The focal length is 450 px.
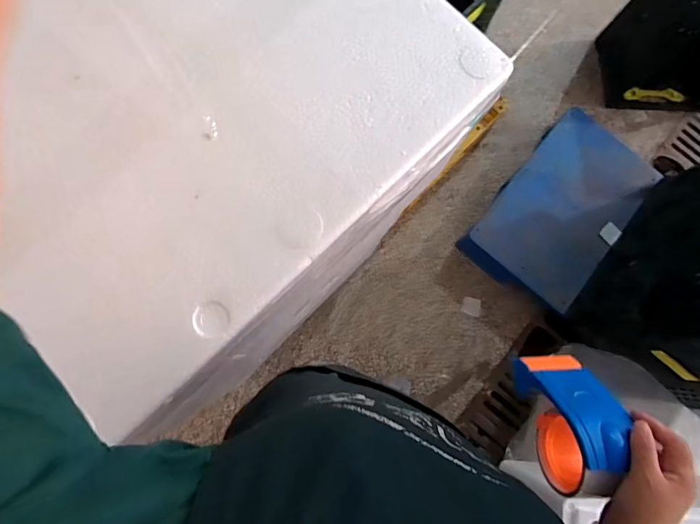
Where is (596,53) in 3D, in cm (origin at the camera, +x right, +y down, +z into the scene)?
(86.9, -73.6, 158.4)

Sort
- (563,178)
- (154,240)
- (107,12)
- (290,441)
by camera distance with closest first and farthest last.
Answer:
(290,441), (154,240), (107,12), (563,178)

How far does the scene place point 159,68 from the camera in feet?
1.371

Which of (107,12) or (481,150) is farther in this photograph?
(481,150)

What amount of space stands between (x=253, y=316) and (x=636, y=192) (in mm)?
1380

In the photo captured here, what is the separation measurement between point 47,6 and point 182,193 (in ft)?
0.718

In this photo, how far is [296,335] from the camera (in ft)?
4.448

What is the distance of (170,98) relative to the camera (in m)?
0.411

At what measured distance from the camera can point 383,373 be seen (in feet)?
4.522

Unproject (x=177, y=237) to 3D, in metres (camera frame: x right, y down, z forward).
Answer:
(-0.149, -0.021, 0.387)

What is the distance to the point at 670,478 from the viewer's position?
410 mm

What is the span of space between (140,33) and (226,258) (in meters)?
0.233

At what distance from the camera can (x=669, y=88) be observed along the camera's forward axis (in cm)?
157.4

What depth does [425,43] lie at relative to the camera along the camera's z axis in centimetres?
45.1

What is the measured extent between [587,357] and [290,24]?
1.077 m

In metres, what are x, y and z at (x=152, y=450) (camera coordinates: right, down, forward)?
(-0.113, 0.108, 0.256)

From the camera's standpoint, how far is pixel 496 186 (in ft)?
4.813

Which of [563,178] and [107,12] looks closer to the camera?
[107,12]

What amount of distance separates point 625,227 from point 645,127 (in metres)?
0.543

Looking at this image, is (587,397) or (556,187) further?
(556,187)

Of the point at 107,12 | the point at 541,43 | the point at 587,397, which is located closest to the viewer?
the point at 107,12

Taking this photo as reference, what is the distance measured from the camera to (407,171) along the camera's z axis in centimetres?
42.7

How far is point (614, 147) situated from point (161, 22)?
1.439 metres
